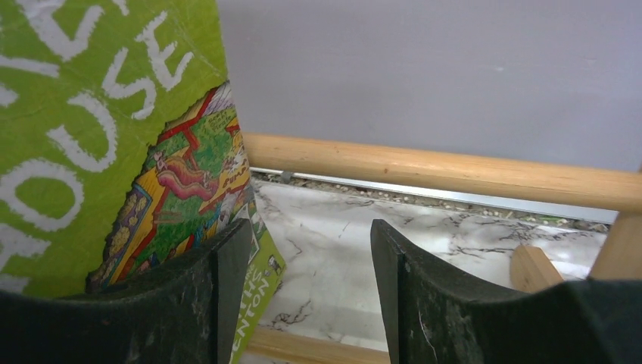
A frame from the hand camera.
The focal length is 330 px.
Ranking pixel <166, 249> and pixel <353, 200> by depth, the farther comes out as pixel <353, 200>.
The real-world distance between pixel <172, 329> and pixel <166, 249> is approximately 3.7 centimetres.
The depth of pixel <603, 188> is 11.6 centimetres.
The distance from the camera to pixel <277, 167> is 13.9 centimetres.
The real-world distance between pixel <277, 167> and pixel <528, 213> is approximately 20.1 centimetres.
